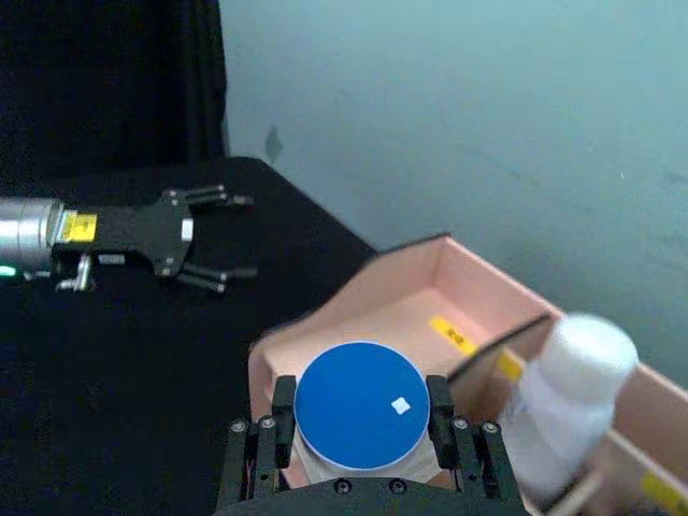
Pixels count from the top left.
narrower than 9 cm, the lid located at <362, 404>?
yes
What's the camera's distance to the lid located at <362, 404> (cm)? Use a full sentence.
The z-distance from the camera to the lid located at <362, 404> is 14.8 cm.
